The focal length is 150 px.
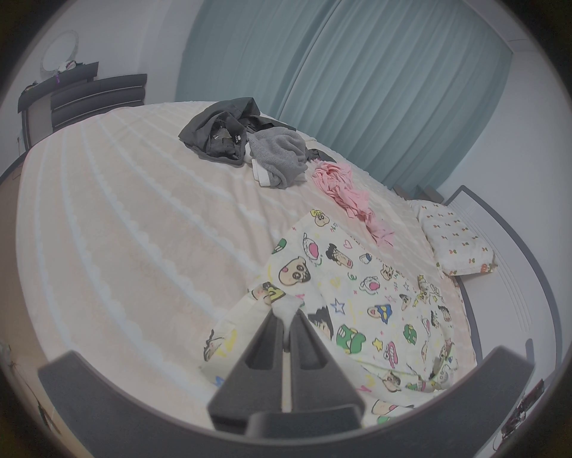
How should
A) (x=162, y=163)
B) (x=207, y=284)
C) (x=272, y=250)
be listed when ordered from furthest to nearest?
1. (x=162, y=163)
2. (x=272, y=250)
3. (x=207, y=284)

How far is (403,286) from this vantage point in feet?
0.987

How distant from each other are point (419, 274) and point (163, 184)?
721mm

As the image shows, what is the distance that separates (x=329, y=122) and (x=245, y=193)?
52.86 inches

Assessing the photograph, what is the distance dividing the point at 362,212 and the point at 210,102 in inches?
47.58

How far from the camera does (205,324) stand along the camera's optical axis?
0.447 ft

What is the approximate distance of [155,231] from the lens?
0.571ft

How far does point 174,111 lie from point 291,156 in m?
0.654

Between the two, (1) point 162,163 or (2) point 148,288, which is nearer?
(2) point 148,288

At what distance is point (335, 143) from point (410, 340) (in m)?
1.497

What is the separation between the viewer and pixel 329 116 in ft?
3.792

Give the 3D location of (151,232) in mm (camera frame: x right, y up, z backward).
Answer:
(-183, -5, -170)

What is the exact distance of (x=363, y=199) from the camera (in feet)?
1.427

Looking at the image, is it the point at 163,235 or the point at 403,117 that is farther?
the point at 403,117

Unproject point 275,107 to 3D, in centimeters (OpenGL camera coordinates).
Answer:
(-9.1, 116.3, -124.3)

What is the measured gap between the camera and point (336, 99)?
1049 mm

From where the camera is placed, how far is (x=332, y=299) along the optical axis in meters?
0.216

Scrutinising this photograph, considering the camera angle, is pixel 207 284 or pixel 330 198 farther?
pixel 330 198

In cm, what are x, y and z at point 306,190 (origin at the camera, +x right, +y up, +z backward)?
(5.8, 10.8, -42.0)

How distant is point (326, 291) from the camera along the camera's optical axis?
0.223m

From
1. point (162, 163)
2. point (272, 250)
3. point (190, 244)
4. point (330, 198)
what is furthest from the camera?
point (330, 198)

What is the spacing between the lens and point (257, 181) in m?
0.350

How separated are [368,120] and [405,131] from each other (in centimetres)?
34.5
